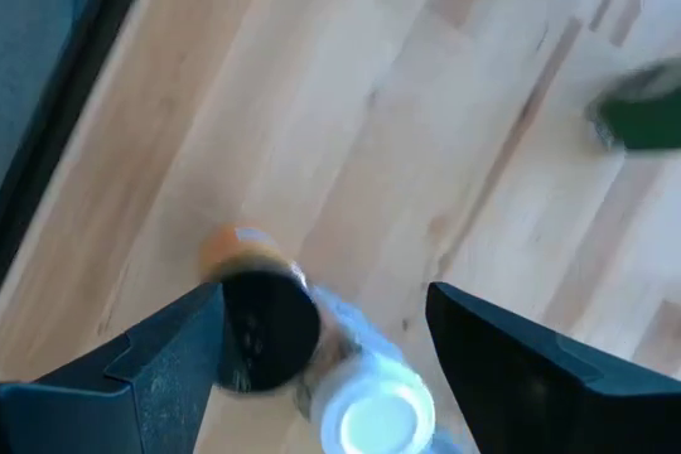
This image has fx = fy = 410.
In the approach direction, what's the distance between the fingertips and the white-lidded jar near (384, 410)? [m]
0.022 m

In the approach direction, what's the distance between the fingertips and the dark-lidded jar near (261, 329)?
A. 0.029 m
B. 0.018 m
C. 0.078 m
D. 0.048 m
B

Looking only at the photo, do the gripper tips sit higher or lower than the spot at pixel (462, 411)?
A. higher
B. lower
A

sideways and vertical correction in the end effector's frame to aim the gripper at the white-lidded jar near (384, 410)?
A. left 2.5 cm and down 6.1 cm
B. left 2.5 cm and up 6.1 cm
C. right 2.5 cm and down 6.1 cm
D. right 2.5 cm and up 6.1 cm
C

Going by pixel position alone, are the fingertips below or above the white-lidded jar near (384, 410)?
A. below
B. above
B

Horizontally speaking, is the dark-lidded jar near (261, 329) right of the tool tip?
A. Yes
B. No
B

